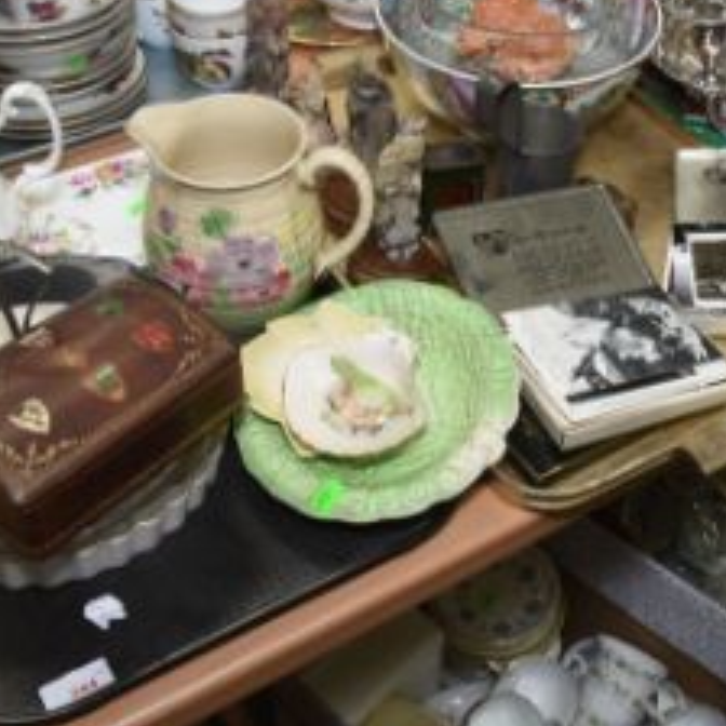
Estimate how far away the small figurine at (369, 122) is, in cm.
105.3
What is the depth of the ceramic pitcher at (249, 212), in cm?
92.7
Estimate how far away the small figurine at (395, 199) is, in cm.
99.5
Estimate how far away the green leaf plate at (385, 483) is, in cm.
88.3
